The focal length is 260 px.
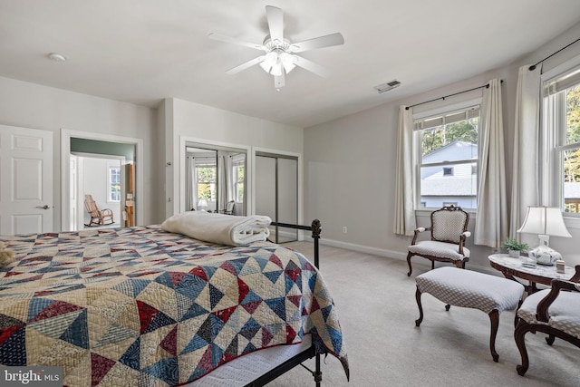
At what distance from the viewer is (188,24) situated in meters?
2.31

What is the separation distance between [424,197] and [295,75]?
105 inches

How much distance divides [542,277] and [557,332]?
548mm

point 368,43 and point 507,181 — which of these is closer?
point 368,43

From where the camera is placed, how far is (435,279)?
2.03 meters

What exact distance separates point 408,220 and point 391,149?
3.94 ft

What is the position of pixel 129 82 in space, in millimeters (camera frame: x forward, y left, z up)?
(3480, 2148, 1476)

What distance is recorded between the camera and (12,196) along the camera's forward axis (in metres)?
3.27

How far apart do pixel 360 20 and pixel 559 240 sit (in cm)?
288

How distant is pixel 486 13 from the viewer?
221 cm

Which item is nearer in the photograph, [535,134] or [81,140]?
[535,134]

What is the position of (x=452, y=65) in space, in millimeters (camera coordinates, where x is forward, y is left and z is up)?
(3109, -1940, 1524)

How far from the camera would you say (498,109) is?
3.12 metres

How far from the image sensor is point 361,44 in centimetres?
266

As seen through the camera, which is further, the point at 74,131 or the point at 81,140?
the point at 81,140

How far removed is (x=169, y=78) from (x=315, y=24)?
207cm

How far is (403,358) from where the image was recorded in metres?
1.69

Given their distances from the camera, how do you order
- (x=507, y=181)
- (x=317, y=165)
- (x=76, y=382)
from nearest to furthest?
(x=76, y=382) → (x=507, y=181) → (x=317, y=165)

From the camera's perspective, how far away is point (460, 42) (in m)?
2.62

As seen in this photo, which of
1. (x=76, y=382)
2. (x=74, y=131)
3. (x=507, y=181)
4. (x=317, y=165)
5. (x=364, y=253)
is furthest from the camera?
(x=317, y=165)

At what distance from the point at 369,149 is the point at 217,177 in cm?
276

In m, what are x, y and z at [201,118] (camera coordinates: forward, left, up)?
(4.37, 1.48, 1.26)

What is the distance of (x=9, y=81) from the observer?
10.9ft
